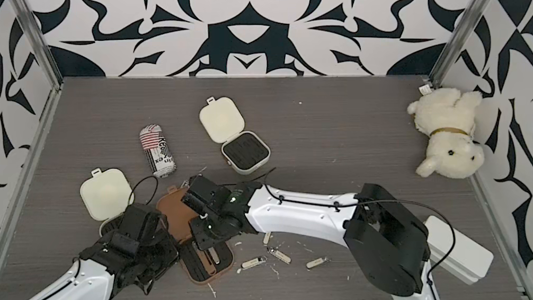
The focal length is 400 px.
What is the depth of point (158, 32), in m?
1.15
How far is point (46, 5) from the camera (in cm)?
106.5
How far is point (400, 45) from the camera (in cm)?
119.0
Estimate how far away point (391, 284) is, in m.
0.52
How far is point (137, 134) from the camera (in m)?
1.07
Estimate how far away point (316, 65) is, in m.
1.25
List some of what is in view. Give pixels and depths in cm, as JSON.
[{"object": "crushed flag print can", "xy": [162, 161], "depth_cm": 100.0}, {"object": "small cream clipper", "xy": [255, 262], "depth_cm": 87.7}, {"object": "white teddy bear plush", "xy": [447, 116], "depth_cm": 103.0}, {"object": "small cream clipper", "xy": [286, 258], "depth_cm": 88.0}]
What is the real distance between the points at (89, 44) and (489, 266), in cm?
113.5
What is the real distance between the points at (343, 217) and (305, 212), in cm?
6.0
